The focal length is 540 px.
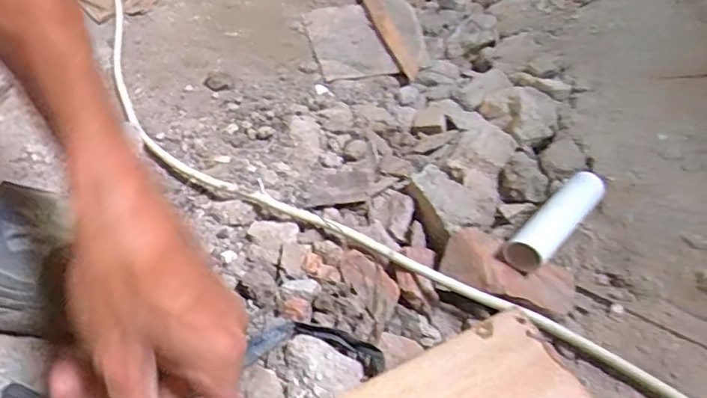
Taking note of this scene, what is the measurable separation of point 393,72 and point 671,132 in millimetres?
307

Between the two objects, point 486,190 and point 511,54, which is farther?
point 511,54

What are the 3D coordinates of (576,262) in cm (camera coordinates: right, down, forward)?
(19.5, 5.5, 47.3)

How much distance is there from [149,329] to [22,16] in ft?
0.588

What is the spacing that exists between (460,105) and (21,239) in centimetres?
45.5

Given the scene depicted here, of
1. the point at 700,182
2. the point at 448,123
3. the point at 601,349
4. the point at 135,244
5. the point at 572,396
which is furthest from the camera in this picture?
the point at 448,123

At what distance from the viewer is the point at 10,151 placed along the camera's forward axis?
1.943 feet

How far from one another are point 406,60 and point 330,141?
0.170m

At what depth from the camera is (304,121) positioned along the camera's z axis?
598 millimetres

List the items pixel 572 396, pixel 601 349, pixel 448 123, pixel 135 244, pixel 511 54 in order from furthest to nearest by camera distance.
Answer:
pixel 511 54
pixel 448 123
pixel 601 349
pixel 572 396
pixel 135 244

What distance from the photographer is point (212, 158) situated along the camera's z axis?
568 millimetres

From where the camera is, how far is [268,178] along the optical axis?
0.546 m

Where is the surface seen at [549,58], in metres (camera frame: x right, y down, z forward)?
(0.242, -0.174, 0.669)

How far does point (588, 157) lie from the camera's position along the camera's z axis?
52.6cm

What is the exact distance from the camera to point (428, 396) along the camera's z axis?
0.309 meters

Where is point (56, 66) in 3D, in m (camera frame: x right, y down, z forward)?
(-0.155, -0.069, 0.282)

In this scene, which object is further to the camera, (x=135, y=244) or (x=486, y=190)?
(x=486, y=190)

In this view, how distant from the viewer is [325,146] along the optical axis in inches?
22.87

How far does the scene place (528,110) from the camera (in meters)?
0.589

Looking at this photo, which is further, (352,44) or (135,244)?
(352,44)

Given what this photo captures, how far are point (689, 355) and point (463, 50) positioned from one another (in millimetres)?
439

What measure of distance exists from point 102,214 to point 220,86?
1.363 ft

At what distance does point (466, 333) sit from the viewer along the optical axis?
1.096 ft
